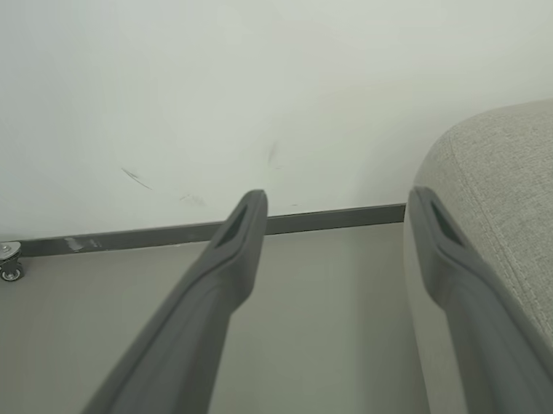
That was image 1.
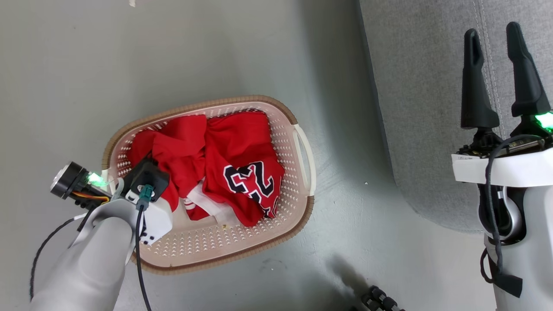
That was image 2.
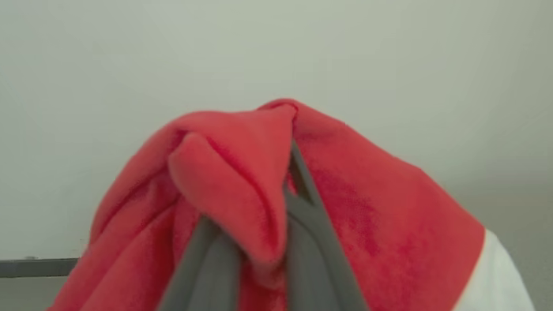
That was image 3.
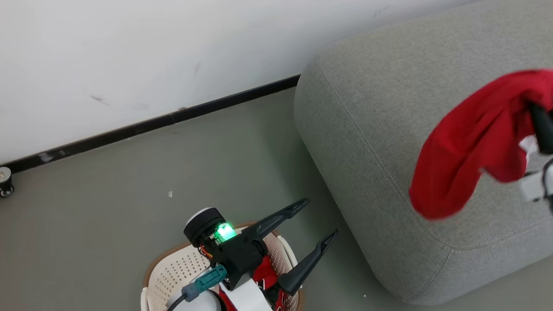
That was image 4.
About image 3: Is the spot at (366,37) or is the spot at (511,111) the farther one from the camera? The spot at (511,111).
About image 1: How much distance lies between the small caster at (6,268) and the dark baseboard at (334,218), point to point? roughly 65.8cm
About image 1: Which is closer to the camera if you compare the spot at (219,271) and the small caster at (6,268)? Going with the spot at (219,271).
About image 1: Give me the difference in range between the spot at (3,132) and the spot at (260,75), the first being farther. The spot at (3,132) is 11.0cm farther back.
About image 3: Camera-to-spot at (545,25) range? I'd say 75.5cm.
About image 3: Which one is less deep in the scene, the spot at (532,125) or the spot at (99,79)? The nearer one is the spot at (99,79).
